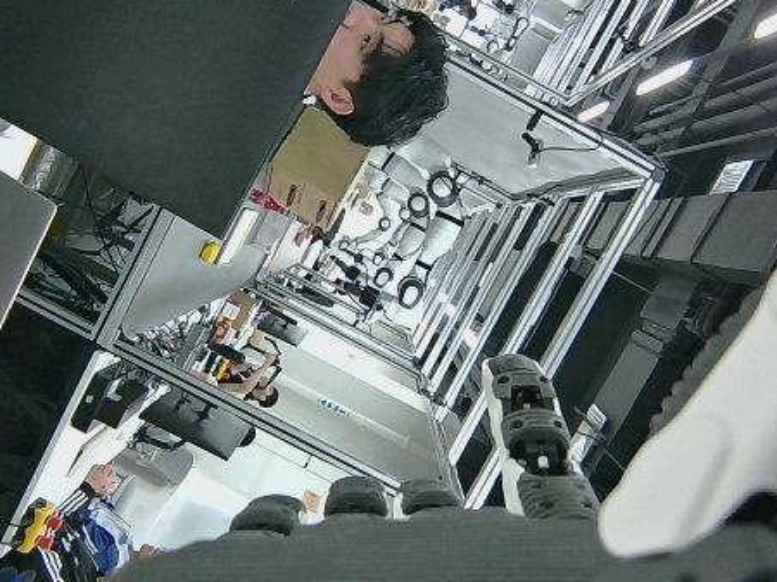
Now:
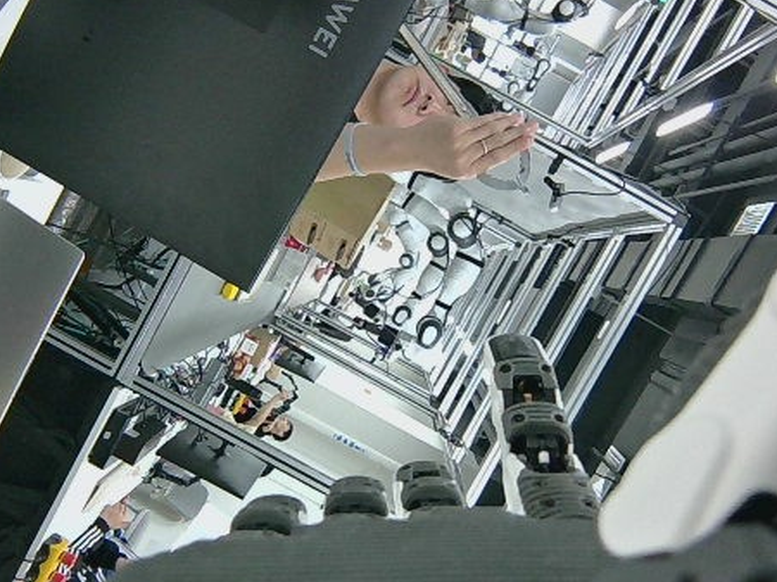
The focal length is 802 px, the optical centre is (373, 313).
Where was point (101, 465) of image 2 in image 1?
[84, 429]
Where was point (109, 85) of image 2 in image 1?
[75, 30]
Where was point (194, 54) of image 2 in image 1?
out of view
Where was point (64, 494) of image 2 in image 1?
[48, 458]
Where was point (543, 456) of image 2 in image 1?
on the gripper
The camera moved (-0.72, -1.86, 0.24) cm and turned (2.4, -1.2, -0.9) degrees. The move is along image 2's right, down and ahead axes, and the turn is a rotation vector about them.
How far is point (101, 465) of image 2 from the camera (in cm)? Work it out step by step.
Same point in image 1: (84, 429)
Lens distortion: small
Corrected for the turn = (84, 429) rotated by (-2.4, 1.2, 0.9) degrees = (99, 458)
Shift in y = 458 - 465 = -7 px, too small to triangulate
Depth ≈ 234.4 cm
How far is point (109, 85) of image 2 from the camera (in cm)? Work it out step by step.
Same point in image 1: (75, 30)
Lens distortion: small
Corrected for the turn = (75, 30) rotated by (-2.4, 1.2, 0.9) degrees = (102, 65)
Shift in y = 65 - 85 = -20 px
Pixels from centre = 65 - 313 = -248 px
Depth = (focal length * move down - pixels from centre * move ahead) / shift = (802 * (-1.86) - (-248) * 0.24) / (-20) = (-1491.72 - (-59.52)) / (-20) = -1432.2 / (-20) = 71.6 cm
